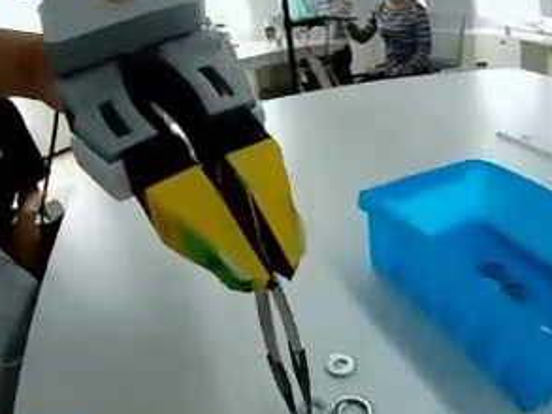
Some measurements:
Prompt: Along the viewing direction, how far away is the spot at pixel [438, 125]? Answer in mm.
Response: 544 millimeters

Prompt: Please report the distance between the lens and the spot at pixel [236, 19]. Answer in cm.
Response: 387.9 centimeters

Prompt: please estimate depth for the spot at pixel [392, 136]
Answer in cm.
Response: 51.8 centimeters

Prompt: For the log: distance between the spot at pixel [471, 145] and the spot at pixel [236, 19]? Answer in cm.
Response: 397.9 centimeters

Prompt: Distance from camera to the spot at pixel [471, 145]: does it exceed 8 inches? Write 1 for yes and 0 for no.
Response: 1

